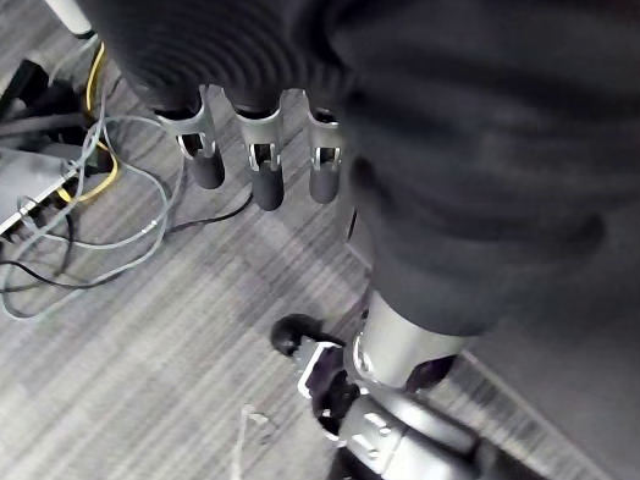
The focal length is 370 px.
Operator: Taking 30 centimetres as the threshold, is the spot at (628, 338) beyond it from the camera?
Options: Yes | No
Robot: No
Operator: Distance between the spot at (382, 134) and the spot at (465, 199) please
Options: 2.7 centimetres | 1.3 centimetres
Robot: 2.7 centimetres
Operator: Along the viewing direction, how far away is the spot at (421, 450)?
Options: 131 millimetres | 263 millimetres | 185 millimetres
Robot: 263 millimetres
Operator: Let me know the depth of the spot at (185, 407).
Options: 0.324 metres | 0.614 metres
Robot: 0.614 metres
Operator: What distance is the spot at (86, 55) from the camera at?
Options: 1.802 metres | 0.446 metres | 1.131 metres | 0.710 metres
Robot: 0.710 metres
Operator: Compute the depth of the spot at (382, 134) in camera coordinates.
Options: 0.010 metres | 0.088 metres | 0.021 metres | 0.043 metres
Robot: 0.088 metres
